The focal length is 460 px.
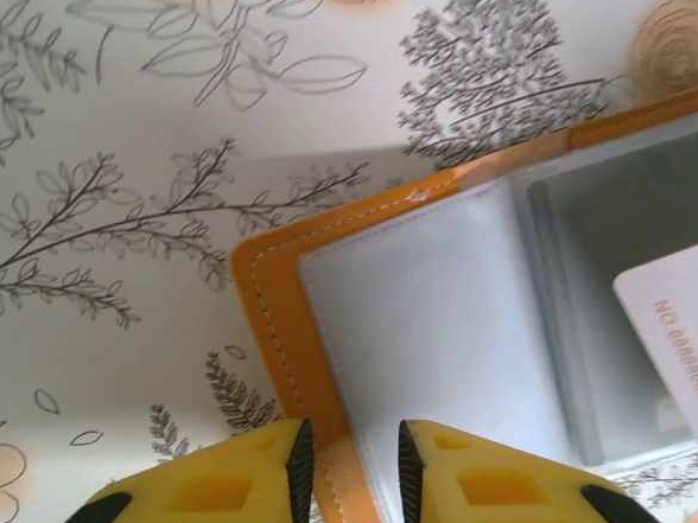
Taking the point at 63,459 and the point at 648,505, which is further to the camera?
the point at 648,505

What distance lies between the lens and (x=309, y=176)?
0.370 feet

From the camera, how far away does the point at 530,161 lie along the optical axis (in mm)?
122

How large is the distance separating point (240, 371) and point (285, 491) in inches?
1.92

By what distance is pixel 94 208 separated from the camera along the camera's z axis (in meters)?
0.10

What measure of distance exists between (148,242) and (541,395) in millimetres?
110

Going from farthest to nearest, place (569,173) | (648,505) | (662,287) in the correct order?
(648,505) > (569,173) > (662,287)

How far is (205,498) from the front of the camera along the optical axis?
0.07 meters

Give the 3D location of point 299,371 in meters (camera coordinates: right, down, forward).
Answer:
(-0.012, 0.028, 0.116)

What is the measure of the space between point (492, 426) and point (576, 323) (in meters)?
0.04

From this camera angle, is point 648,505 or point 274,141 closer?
point 274,141

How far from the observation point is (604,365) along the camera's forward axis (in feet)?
0.41

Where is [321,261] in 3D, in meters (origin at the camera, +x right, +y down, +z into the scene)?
(-0.007, 0.000, 0.111)

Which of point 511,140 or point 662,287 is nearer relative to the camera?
point 662,287

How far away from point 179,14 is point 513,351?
0.377 feet

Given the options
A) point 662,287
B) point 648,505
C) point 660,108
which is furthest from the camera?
point 648,505

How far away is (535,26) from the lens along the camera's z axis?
0.409 ft

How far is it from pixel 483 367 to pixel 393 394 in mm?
25

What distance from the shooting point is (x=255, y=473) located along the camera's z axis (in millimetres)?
67

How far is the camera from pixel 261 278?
110 millimetres

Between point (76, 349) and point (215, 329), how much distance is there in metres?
0.03

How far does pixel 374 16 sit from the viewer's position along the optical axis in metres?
0.11

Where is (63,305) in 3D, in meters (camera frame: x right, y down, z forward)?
(-0.063, 0.010, 0.101)
